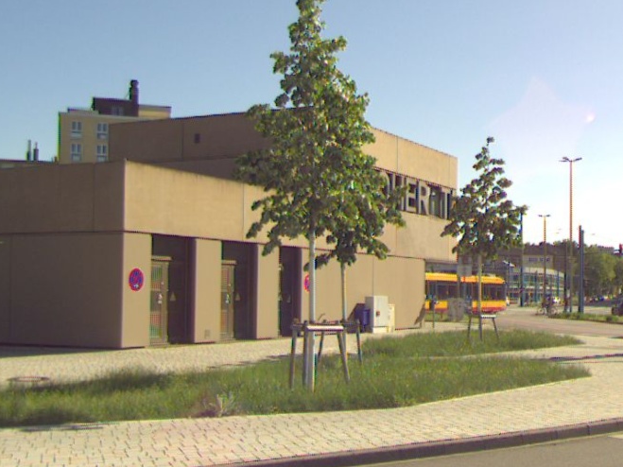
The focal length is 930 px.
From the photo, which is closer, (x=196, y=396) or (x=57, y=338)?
(x=196, y=396)

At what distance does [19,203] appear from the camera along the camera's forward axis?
84.1ft

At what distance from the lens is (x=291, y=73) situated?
545 inches

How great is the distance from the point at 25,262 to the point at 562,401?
1763 centimetres

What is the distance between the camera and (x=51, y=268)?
25.0 m

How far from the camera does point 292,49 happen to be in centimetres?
1396

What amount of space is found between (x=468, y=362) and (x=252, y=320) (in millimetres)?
12800

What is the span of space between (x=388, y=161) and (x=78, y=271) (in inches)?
629

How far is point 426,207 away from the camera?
41.2m

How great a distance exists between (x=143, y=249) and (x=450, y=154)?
844 inches

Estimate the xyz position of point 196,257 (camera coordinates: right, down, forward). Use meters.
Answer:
(-3.15, 0.67, 26.47)

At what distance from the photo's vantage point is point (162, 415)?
11.0 meters

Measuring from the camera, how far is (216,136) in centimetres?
3385

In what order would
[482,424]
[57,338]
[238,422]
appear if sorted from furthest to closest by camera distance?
[57,338] → [238,422] → [482,424]

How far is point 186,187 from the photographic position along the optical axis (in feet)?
86.0

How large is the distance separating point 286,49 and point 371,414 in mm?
5826

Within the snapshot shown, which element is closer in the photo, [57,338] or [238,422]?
[238,422]

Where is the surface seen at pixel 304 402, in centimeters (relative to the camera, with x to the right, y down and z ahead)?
(-7, 208, 1194)

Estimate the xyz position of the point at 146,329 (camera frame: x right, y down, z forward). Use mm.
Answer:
(-4271, 2437, 24970)

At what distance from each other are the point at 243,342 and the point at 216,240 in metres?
3.91

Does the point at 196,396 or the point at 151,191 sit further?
the point at 151,191

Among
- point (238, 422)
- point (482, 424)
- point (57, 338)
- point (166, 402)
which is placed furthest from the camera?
point (57, 338)

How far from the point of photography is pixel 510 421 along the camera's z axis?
9629mm
